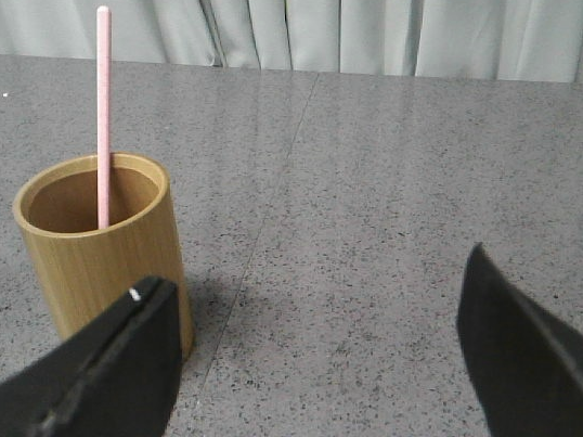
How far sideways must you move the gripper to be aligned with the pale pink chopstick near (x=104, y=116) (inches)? left 4.8 inches
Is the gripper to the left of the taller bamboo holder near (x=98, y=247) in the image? no
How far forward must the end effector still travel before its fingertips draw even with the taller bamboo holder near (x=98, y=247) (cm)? approximately 14.3 centimetres
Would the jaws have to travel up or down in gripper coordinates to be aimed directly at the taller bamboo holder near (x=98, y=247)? down
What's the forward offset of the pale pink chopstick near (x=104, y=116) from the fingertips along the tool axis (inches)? approximately 8.1 inches
